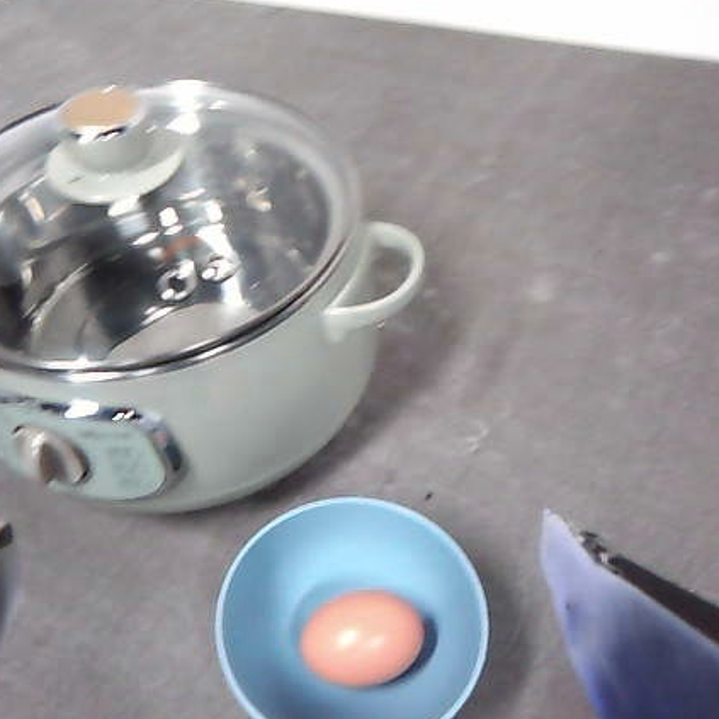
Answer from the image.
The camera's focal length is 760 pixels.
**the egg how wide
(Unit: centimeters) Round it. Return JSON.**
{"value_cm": 6}

